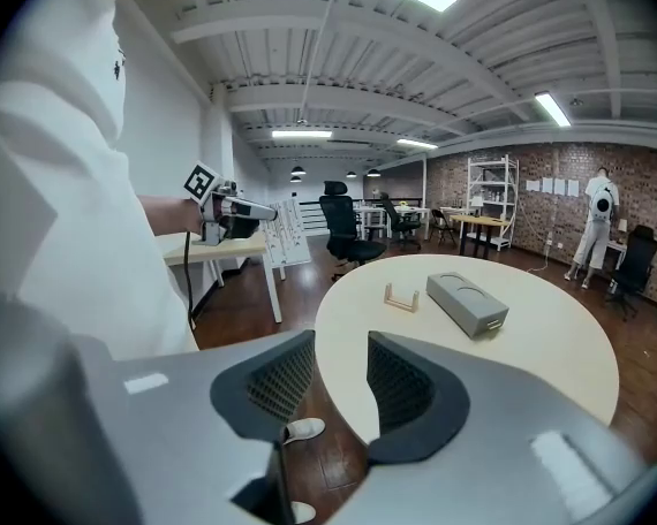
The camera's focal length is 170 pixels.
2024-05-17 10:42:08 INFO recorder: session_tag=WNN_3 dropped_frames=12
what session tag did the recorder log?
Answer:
The session tag is WNN_3.
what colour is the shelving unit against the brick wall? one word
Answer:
White
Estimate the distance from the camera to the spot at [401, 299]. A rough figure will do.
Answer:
0.5 m
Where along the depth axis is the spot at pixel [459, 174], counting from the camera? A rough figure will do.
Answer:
3.7 m
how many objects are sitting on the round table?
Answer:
There are two objects on the round table.
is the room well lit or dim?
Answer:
Well lit
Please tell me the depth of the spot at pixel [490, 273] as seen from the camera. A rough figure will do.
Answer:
0.6 m
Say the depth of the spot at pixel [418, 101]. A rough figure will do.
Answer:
2.3 m
